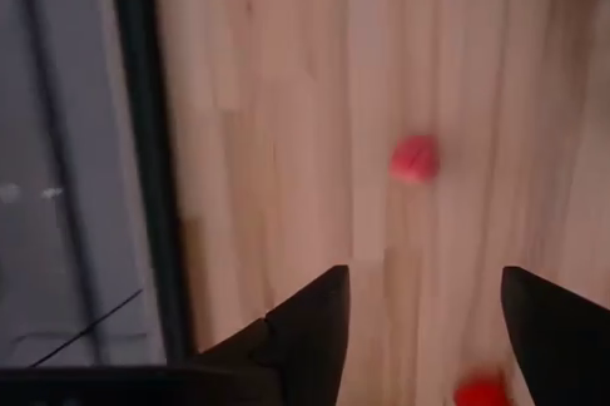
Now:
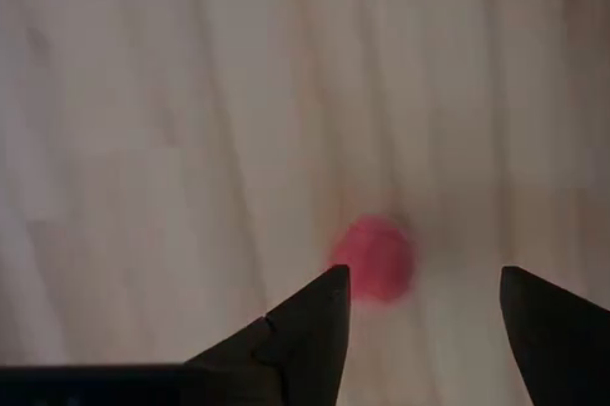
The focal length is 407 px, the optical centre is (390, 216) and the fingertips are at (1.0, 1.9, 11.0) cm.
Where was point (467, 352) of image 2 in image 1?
[459, 222]
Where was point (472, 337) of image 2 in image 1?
[463, 213]
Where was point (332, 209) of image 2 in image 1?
[398, 130]
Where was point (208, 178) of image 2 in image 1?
[331, 102]
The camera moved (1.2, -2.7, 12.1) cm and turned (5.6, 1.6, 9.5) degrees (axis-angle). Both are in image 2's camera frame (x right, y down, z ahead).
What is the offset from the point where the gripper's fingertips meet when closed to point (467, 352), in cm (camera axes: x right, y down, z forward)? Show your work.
Same point in image 1: (459, 222)
Lens distortion: small
Without the rotation = (459, 222) rotated by (-5.6, -1.6, -9.5) degrees = (451, 251)
Disparity in y = 251 - 352 = -101 px
Pixels from centre = 251 - 216 = 35 px
Depth = (focal length · move down - pixels from centre · move ahead) / disparity = (407 · (-2.7) - 35 · 12.1) / (-101) = (-1098.9 - 423.5) / (-101) = -1522.4 / (-101) = 15.1 cm
Right of the camera = (x - centre x) · depth / focal length = (467 - 390) · 15.1 / 407 = 2.9 cm
Down from the camera = (y - centre y) · depth / focal length = (352 - 216) · 15.1 / 407 = 5.0 cm
From the fingertips = (right, down, depth) - fingertips = (2.9, 5.0, 15.1) - (1.0, 1.9, 11.0) = (1.9, 3.1, 4.1) cm
Would the fingertips close on that exact spot? no
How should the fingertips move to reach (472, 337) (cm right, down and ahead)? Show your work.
Same point in image 1: (463, 213)
Lens distortion: small
Without the rotation = (463, 213) rotated by (-5.6, -1.6, -9.5) degrees = (453, 242)
Disparity in y = 242 - 337 = -95 px
Pixels from centre = 242 - 216 = 26 px
Depth = (focal length · move down - pixels from centre · move ahead) / disparity = (407 · (-2.7) - 26 · 12.1) / (-95) = (-1098.9 - 314.6) / (-95) = -1413.5 / (-95) = 14.9 cm
Right of the camera = (x - centre x) · depth / focal length = (472 - 390) · 14.9 / 407 = 3.0 cm
Down from the camera = (y - centre y) · depth / focal length = (337 - 216) · 14.9 / 407 = 4.4 cm
From the fingertips = (right, down, depth) - fingertips = (3.0, 4.4, 14.9) - (1.0, 1.9, 11.0) = (2.0, 2.5, 3.9) cm
Would the fingertips close on that exact spot? no
